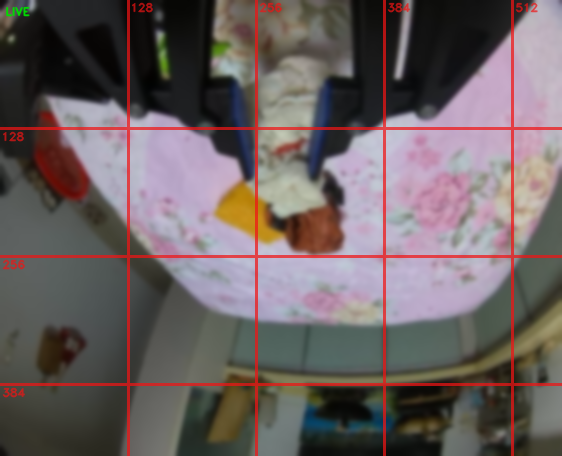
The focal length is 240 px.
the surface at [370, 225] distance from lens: 0.260m
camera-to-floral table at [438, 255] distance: 0.269m
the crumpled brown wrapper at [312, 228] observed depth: 0.221m
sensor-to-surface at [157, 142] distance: 0.221m
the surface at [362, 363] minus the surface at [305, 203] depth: 0.730m
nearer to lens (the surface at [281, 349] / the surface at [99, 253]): the surface at [281, 349]
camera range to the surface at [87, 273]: 1.525m
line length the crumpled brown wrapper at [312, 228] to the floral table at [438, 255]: 0.191m
